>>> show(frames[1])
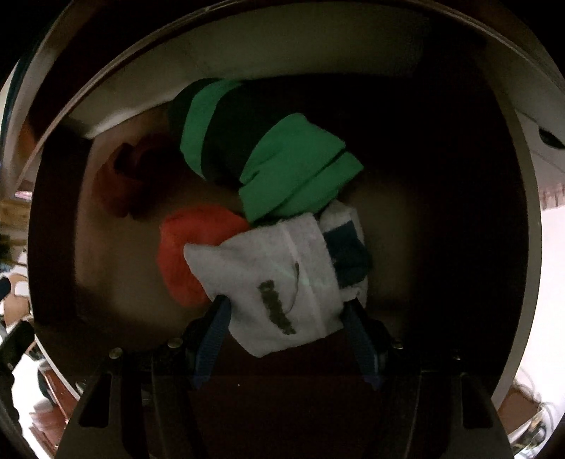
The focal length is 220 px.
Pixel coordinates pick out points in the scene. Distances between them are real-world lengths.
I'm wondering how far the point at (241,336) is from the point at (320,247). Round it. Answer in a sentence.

The vector from the point at (320,247) to the point at (241,336) has a length of 0.06 meters.

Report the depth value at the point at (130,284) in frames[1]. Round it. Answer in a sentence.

The point at (130,284) in frames[1] appears at a camera distance of 0.14 meters.

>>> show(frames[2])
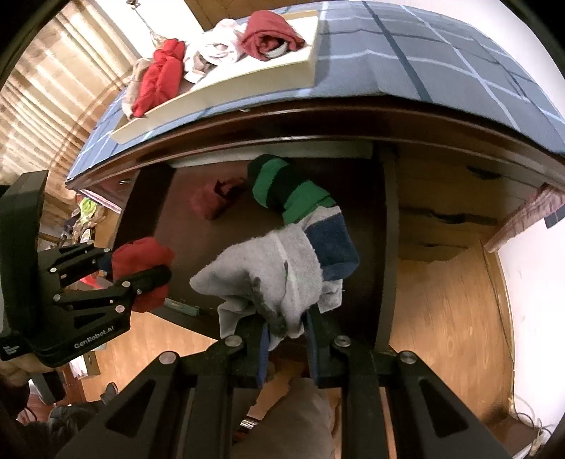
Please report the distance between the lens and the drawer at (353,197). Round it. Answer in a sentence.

The camera's distance to the drawer at (353,197) comes out to 0.26 meters.

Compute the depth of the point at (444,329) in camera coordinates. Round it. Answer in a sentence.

The point at (444,329) sits 0.60 meters from the camera.

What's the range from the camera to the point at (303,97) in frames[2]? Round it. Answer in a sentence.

The camera is separated from the point at (303,97) in frames[2] by 0.14 meters.

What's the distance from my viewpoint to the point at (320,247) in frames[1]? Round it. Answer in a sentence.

The camera's distance to the point at (320,247) in frames[1] comes out to 0.09 meters.

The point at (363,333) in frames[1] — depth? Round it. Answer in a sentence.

Relative to the camera, the point at (363,333) in frames[1] sits at a depth of 0.08 meters.

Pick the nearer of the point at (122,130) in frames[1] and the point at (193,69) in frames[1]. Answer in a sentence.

Weighing the point at (122,130) in frames[1] against the point at (193,69) in frames[1] for camera distance, the nearer is the point at (193,69) in frames[1].

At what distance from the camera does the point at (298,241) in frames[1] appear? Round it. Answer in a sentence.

In camera coordinates, the point at (298,241) in frames[1] has a depth of 0.09 meters.

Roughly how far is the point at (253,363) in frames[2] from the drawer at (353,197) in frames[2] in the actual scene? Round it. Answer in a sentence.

The 3D distance between the point at (253,363) in frames[2] and the drawer at (353,197) in frames[2] comes to 0.24 meters.

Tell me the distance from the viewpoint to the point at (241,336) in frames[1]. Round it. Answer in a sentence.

The z-distance from the camera to the point at (241,336) in frames[1] is 0.10 meters.

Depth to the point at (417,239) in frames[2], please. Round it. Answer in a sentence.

The distance from the camera to the point at (417,239) in frames[2] is 0.48 meters.

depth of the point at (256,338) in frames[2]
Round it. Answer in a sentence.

From the lens, the point at (256,338) in frames[2] is about 0.08 meters away.

